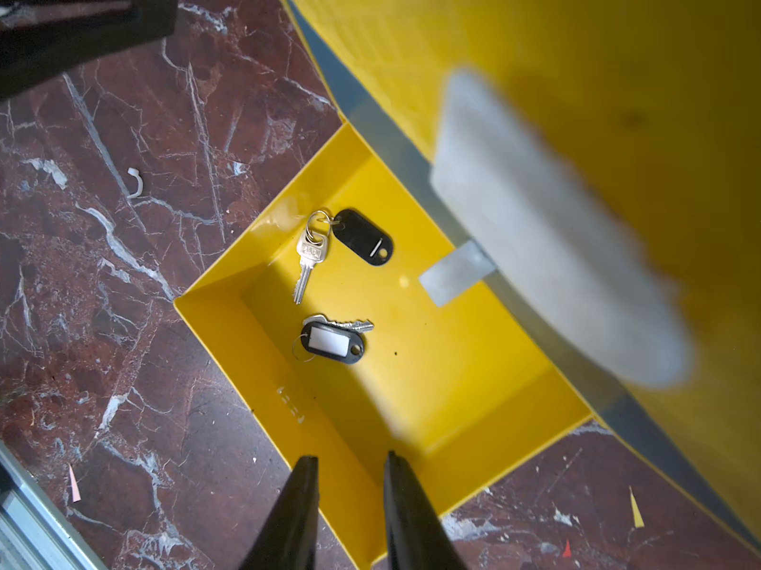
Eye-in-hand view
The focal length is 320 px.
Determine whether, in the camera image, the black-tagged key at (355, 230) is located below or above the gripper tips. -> In the camera image, the black-tagged key at (355, 230) is above the gripper tips.
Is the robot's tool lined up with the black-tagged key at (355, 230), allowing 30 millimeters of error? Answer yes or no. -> Yes
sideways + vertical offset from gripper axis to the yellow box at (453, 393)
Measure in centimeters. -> Move 7.1 centimeters right and 7.3 centimeters down.
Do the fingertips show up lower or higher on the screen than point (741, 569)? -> The fingertips are higher in the image.
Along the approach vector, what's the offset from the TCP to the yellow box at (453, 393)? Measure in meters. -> Around 0.106 meters forward.
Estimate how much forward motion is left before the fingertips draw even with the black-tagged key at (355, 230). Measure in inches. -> I'd say 6.3 inches.
